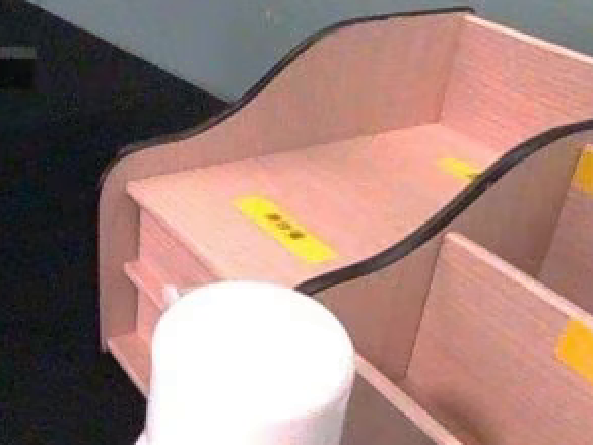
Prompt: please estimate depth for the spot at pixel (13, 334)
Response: around 35.2 cm

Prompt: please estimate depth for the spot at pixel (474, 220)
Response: around 27.2 cm

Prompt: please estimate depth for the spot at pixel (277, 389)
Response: around 12.8 cm

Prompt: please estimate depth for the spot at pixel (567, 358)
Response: around 23.6 cm

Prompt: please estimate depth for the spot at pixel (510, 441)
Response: around 25.9 cm

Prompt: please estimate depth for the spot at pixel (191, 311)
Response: around 14.1 cm

